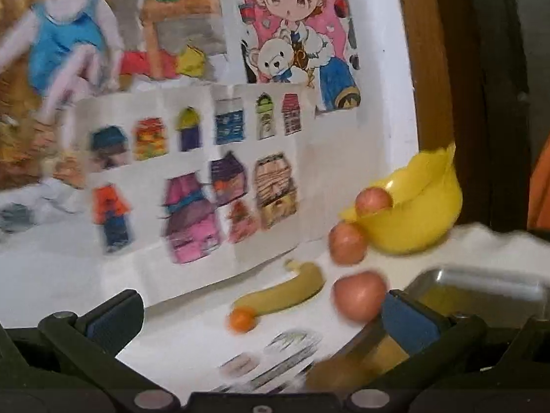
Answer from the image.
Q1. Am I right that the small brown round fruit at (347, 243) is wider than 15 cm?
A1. No.

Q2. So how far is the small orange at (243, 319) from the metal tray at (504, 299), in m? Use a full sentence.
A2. The direct distance between the small orange at (243, 319) and the metal tray at (504, 299) works out to 0.328 m.

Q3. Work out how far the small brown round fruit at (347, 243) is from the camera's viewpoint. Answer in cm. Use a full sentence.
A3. The small brown round fruit at (347, 243) lies at roughly 54.9 cm from the camera.

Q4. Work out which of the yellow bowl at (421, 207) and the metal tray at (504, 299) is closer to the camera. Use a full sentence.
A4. For the yellow bowl at (421, 207) versus the metal tray at (504, 299), closer to the camera is the metal tray.

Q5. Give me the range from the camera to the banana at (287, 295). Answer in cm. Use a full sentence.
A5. Relative to the camera, the banana at (287, 295) sits at a depth of 46.4 cm.

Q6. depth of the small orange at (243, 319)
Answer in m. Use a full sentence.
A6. Measured from the camera, the small orange at (243, 319) is 0.430 m away.

